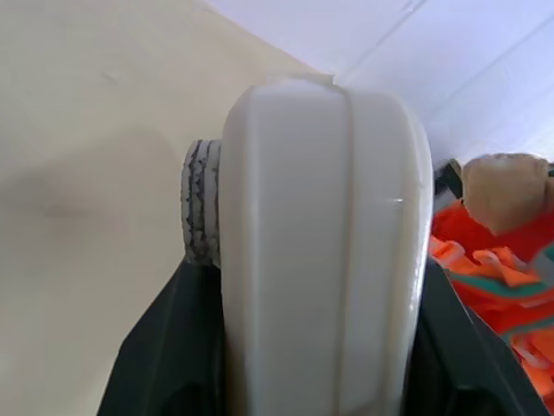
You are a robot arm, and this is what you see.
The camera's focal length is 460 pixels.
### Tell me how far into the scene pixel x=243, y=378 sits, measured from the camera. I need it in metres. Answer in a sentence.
Pixel x=243, y=378 sits about 0.063 meters away.

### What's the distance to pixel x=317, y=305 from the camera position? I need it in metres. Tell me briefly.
About 0.061 meters from the camera.

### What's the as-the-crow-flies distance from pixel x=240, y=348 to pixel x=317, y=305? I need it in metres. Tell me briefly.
roughly 0.012 meters

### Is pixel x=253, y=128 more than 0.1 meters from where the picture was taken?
No.

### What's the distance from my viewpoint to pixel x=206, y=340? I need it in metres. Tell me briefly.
Somewhere near 0.061 meters.

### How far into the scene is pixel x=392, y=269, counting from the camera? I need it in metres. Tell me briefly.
About 0.061 meters from the camera.

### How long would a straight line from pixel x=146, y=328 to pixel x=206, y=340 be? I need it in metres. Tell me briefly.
Somewhere around 0.009 meters.

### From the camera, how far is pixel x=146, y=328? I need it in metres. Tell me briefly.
Looks like 0.064 meters.

